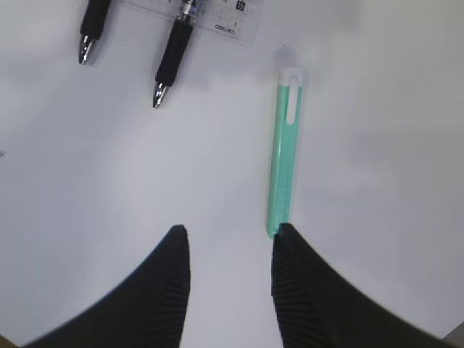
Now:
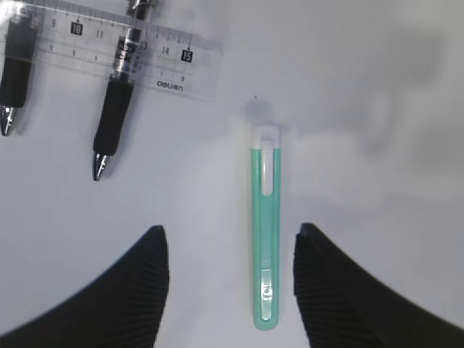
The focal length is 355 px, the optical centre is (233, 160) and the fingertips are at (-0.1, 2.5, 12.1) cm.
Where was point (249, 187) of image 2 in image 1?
[273, 121]
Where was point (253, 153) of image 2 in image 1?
[281, 90]
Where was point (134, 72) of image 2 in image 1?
[197, 15]
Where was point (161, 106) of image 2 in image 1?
[213, 49]
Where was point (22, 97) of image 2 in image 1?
[100, 29]
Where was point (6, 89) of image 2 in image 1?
[88, 20]
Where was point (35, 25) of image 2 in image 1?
out of view
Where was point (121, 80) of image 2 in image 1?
[186, 21]
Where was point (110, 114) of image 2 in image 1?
[172, 49]
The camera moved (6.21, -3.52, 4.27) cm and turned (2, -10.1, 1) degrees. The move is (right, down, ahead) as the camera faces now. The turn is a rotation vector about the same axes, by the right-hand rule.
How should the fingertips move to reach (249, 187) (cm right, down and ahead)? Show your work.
In image 1: (273, 121)
Lens distortion: small
Without the rotation = (273, 121) rotated by (-2, 10.1, -1) degrees = (337, 131)
Shift in x = 337 − 249 = 88 px
Pixels from centre = 337 − 233 = 104 px
Depth = (focal length × move right − pixels from centre × move ahead) / shift = (355 × 6.21 − 104 × 4.27) / 88 = (2204.55 − 444.08) / 88 = 1760.47 / 88 = 20.0 cm
Right of the camera = (x − centre x) × depth / focal length = (249 − 233) × 20.0 / 355 = 0.9 cm
Down from the camera = (y − centre y) × depth / focal length = (187 − 160) × 20.0 / 355 = 1.5 cm
From the fingertips = (right, down, depth) − fingertips = (0.9, 1.5, 20.0) − (-0.1, 2.5, 12.1) = (1.0, -1.0, 7.9) cm
Would the fingertips close on that exact spot? no
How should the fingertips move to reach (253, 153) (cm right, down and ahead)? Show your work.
In image 1: (281, 90)
Lens distortion: small
Without the rotation = (281, 90) rotated by (-2, 10.1, -1) degrees = (345, 99)
Shift in x = 345 − 253 = 92 px
Pixels from centre = 345 − 233 = 112 px
Depth = (focal length × move right − pixels from centre × move ahead) / shift = (355 × 6.21 − 112 × 4.27) / 92 = (2204.55 − 478.24) / 92 = 1726.31 / 92 = 18.8 cm
Right of the camera = (x − centre x) × depth / focal length = (253 − 233) × 18.8 / 355 = 1.1 cm
Down from the camera = (y − centre y) × depth / focal length = (153 − 160) × 18.8 / 355 = -0.4 cm
From the fingertips = (right, down, depth) − fingertips = (1.1, -0.4, 18.8) − (-0.1, 2.5, 12.1) = (1.2, -2.9, 6.7) cm
Would the fingertips close on that exact spot? no
